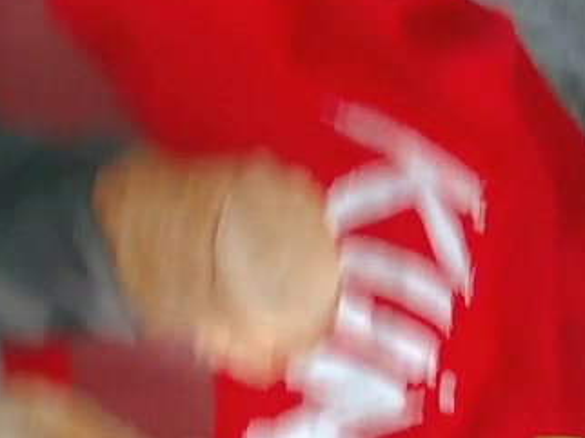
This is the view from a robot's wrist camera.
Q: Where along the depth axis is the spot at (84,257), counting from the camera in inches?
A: 7.1
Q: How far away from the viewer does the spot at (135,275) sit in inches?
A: 7.3
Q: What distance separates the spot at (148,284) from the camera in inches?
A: 7.3
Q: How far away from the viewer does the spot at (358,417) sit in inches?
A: 8.3
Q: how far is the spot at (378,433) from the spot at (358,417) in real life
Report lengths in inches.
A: 0.3
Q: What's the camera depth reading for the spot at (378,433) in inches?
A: 8.4
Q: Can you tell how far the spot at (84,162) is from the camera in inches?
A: 7.3
